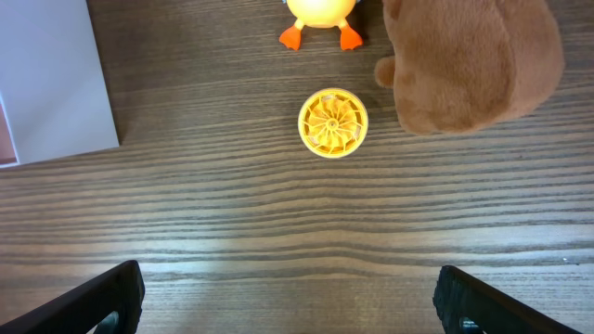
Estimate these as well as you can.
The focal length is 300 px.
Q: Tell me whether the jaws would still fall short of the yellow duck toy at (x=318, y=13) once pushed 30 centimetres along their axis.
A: no
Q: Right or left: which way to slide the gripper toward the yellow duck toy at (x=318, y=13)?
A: right
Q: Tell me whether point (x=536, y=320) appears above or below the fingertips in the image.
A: below
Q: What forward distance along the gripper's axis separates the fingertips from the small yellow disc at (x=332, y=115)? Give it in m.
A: approx. 0.144 metres
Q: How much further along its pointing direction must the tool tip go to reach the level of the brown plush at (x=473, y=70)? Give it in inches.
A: approx. 3.6 inches
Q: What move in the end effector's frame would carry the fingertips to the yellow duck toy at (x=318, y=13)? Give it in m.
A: right 0.015 metres; up 0.081 metres; forward 0.150 metres
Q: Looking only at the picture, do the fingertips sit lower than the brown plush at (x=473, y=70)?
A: yes
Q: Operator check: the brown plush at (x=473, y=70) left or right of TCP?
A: right
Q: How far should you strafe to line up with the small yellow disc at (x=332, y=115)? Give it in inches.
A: right 1.1 inches
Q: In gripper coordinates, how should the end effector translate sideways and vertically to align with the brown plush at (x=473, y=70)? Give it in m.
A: right 0.094 metres; up 0.051 metres
